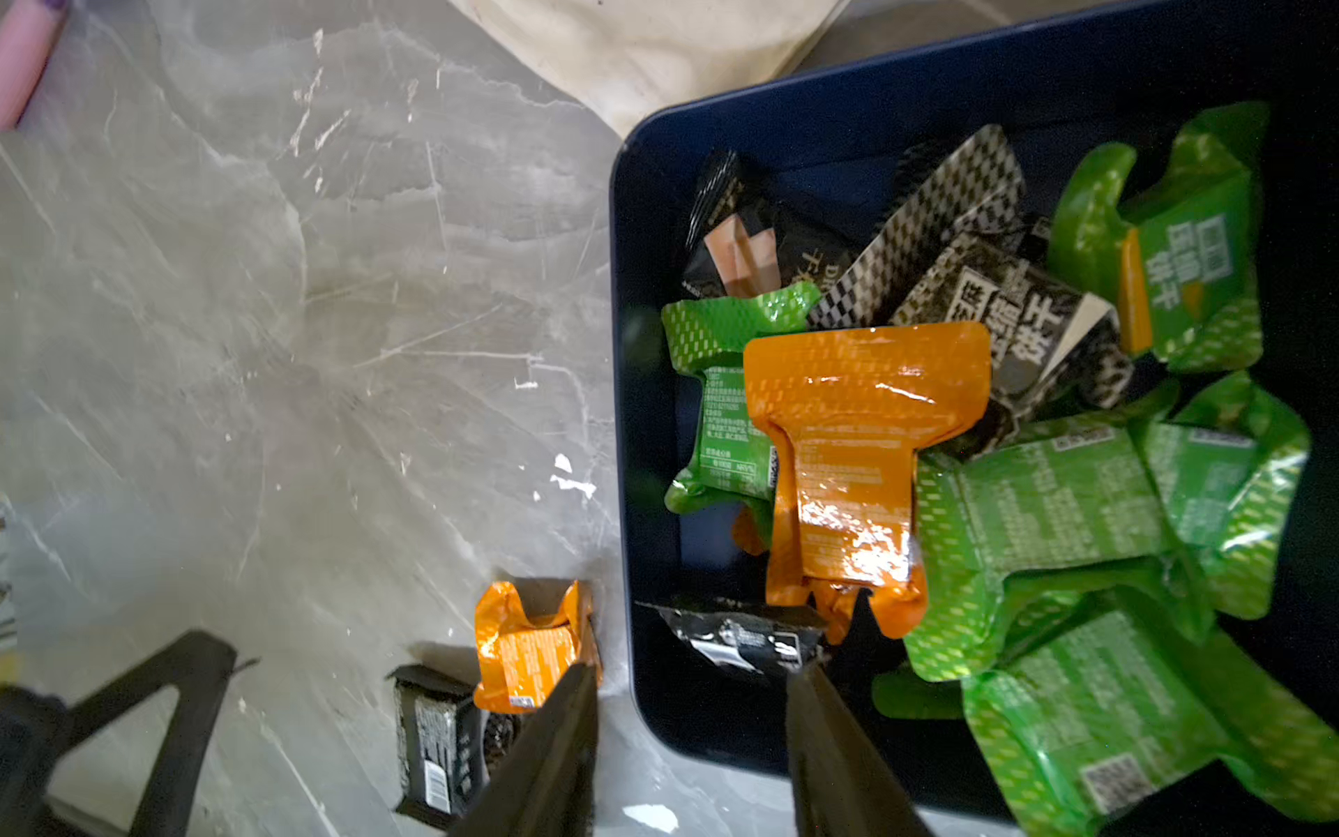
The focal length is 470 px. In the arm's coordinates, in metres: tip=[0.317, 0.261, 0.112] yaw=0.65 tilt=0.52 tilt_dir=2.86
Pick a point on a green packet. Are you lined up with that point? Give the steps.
Green packet: at (727, 472)
Going straight down, the gripper lands at: (757, 552)
Gap right in the picture ≈ -0.010 m
Gap up in the picture ≈ 0.029 m
Picture right, in the arm's axes = (cos(yaw), sin(yaw)) = (cos(0.65), sin(0.65)) = (0.796, 0.605)
Picture up, in the arm's axes = (-sin(yaw), cos(yaw)) = (-0.605, 0.796)
Move = gap right × picture right + gap up × picture up = -0.010 × (0.796, 0.605) + 0.029 × (-0.605, 0.796) = (-0.026, 0.017) m
Goal = tip + move = (0.317, 0.261) + (-0.026, 0.017) = (0.291, 0.278) m
Length of the move = √((-0.026)² + 0.017²) = 0.031 m
Lined up (within 0.02 m)? 0.031 ≥ 0.02, so no
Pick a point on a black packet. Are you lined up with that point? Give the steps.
Black packet: at (760, 640)
Going straight down, the gripper lands at: (757, 552)
Gap right in the picture ≈ 0.008 m
Gap up in the picture ≈ -0.011 m
Picture right, in the arm's axes = (cos(yaw), sin(yaw)) = (cos(0.65), sin(0.65)) = (0.796, 0.605)
Picture up, in the arm's axes = (-sin(yaw), cos(yaw)) = (-0.605, 0.796)
Move = gap right × picture right + gap up × picture up = 0.008 × (0.796, 0.605) + (-0.011) × (-0.605, 0.796) = (0.013, -0.004) m
Goal = tip + move = (0.317, 0.261) + (0.013, -0.004) = (0.330, 0.257) m
Length of the move = √(0.013² + (-0.004)²) = 0.014 m
Lined up (within 0.02 m)? 0.014 < 0.02, so yes
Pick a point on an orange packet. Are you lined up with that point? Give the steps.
Orange packet: at (527, 649)
Going straight down, the gripper lands at: (757, 552)
Gap right in the picture ≈ -0.104 m
Gap up in the picture ≈ -0.054 m
Picture right, in the arm's axes = (cos(yaw), sin(yaw)) = (cos(0.65), sin(0.65)) = (0.796, 0.605)
Picture up, in the arm's axes = (-sin(yaw), cos(yaw)) = (-0.605, 0.796)
Move = gap right × picture right + gap up × picture up = -0.104 × (0.796, 0.605) + (-0.054) × (-0.605, 0.796) = (-0.050, -0.106) m
Goal = tip + move = (0.317, 0.261) + (-0.050, -0.106) = (0.267, 0.155) m
Length of the move = √((-0.050)² + (-0.106)²) = 0.117 m
Lined up (within 0.02 m)? 0.117 ≥ 0.02, so no
